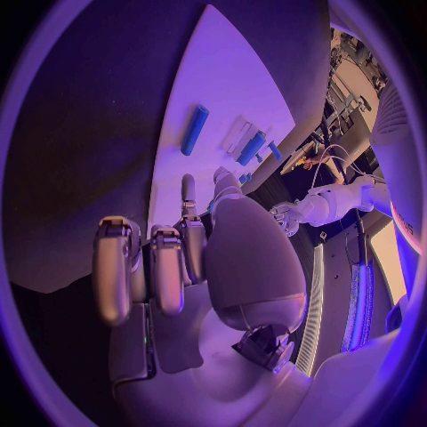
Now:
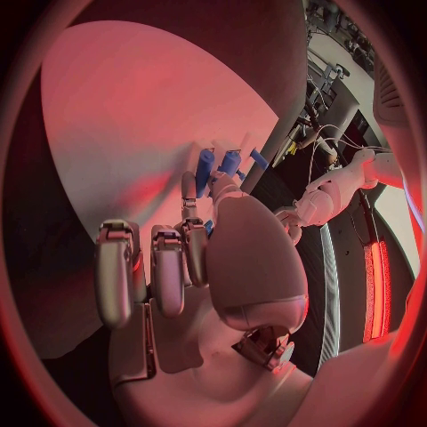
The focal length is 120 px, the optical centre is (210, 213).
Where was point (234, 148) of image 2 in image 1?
[261, 130]
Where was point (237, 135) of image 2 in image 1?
[264, 123]
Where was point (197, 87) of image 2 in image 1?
[254, 82]
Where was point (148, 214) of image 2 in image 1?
[196, 152]
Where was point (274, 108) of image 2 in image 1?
[293, 116]
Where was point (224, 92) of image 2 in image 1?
[266, 90]
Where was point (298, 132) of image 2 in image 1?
[311, 148]
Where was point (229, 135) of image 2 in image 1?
[260, 121]
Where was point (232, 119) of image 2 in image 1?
[265, 110]
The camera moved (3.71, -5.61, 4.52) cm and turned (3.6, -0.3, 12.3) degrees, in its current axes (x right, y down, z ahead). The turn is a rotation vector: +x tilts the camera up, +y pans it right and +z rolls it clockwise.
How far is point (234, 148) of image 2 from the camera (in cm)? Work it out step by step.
In image 1: (261, 130)
Lens distortion: too large to triangulate
Estimated depth ≈ 14.2 cm
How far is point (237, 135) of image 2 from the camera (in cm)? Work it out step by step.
In image 1: (264, 123)
Lens distortion: too large to triangulate
Estimated depth ≈ 16.0 cm
